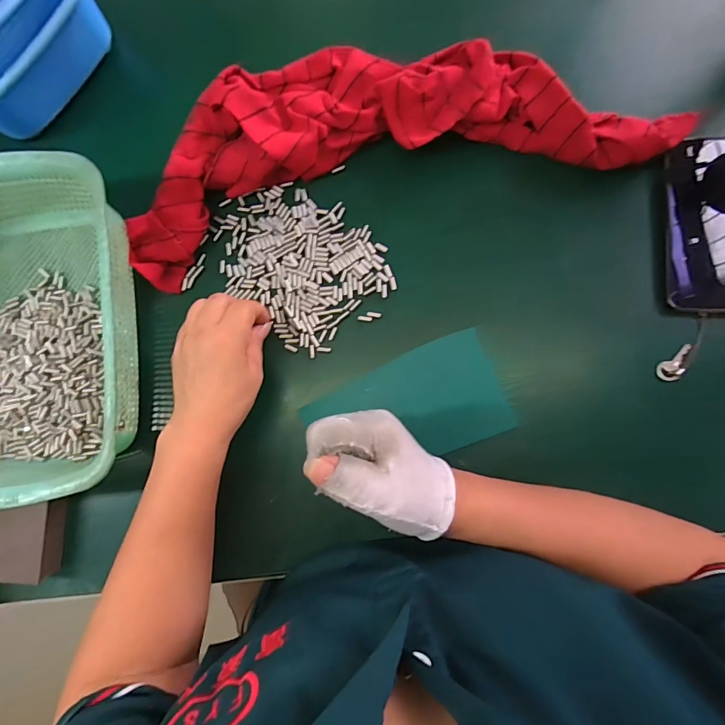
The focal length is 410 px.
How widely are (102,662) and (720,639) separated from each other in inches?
15.13

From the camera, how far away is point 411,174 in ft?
1.378

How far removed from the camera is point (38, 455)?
40.6 cm

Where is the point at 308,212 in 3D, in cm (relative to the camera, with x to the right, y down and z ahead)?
(-5.5, -15.4, 42.1)

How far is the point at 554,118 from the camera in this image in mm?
372

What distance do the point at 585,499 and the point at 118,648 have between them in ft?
1.202

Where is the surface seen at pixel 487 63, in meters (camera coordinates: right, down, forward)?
(0.113, -0.271, 0.372)

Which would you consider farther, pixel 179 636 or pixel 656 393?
pixel 656 393

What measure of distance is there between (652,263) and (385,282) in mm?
247

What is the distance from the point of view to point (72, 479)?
337 millimetres

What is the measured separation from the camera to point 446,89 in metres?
0.380

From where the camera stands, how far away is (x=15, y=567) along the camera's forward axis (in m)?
0.384

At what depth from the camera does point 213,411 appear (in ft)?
1.097

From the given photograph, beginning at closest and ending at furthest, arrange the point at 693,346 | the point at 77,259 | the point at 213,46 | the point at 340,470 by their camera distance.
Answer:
1. the point at 340,470
2. the point at 693,346
3. the point at 77,259
4. the point at 213,46

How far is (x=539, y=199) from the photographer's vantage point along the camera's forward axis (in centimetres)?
40.8

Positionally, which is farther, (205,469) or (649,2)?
(649,2)

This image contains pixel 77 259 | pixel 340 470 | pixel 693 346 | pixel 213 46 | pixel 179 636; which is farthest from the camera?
pixel 213 46

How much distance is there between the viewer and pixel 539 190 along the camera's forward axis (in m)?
0.408

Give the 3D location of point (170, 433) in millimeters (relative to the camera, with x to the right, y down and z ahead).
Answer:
(-159, 59, 340)

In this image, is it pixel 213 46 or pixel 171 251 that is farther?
pixel 213 46

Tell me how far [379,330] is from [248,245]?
0.162m

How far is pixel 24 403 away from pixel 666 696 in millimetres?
524

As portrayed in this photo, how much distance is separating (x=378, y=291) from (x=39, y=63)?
0.405 m
